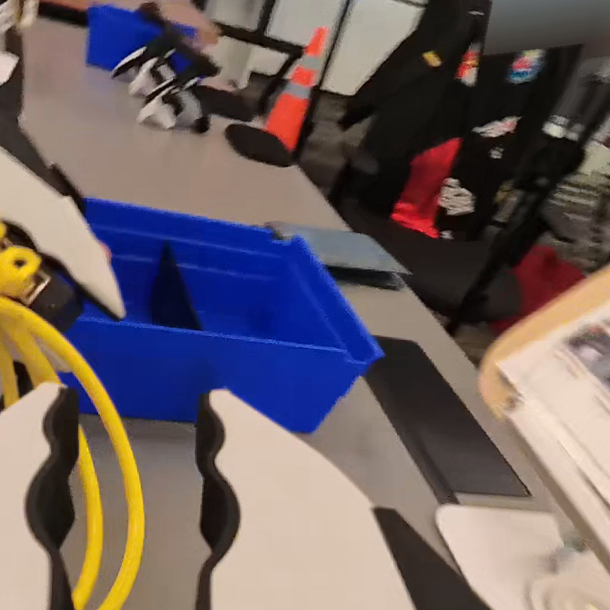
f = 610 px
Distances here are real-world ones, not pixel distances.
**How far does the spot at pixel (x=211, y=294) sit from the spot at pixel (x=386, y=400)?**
22.0 centimeters.

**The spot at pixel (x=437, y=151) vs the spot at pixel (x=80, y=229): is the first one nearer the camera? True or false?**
False.

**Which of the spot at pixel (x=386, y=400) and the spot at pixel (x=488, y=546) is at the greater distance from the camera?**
The spot at pixel (x=386, y=400).

